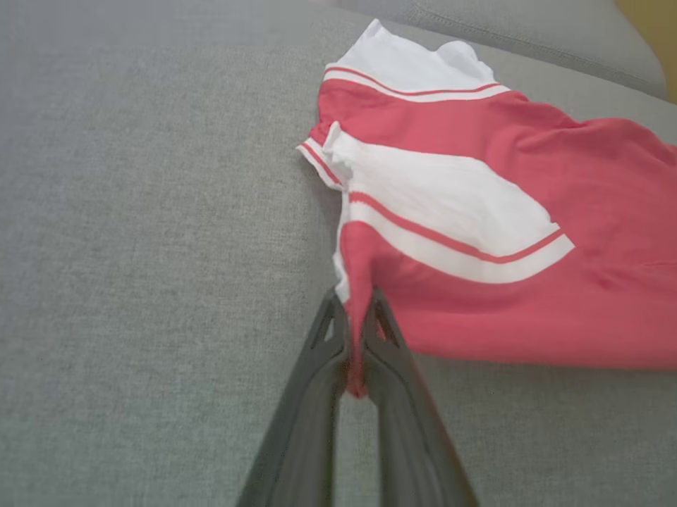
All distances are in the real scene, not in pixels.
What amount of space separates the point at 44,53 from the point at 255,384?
26.3 centimetres

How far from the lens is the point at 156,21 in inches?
10.74

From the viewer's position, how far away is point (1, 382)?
0.138m

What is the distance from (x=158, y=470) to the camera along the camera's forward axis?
5.34 inches

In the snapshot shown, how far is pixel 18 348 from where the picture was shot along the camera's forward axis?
144mm

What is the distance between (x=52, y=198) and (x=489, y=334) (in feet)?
0.753

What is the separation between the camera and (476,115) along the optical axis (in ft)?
0.872

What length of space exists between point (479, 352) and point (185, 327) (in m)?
0.137

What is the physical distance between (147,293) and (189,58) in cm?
18.2

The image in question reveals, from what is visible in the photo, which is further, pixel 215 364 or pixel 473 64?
pixel 473 64

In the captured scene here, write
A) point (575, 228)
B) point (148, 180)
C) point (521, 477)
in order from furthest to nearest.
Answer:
point (575, 228) > point (148, 180) > point (521, 477)

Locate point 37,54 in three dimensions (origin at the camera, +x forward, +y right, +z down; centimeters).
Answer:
(23.2, -20.1, -13.4)

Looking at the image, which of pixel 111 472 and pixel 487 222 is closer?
pixel 111 472

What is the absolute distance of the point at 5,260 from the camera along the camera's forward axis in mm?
159

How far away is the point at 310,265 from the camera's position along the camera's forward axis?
0.184 meters

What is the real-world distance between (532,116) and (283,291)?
0.823 feet

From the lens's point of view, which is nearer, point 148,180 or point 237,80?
point 148,180

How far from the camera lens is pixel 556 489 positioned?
6.28 inches

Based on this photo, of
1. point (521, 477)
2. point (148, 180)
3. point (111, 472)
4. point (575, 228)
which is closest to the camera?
point (111, 472)

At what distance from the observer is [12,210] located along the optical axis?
0.562 feet

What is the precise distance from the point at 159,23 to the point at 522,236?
307 millimetres

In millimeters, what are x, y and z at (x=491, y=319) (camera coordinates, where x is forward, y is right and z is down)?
(168, 77, 33)

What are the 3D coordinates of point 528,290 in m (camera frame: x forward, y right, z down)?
(0.184, 0.105, 0.020)
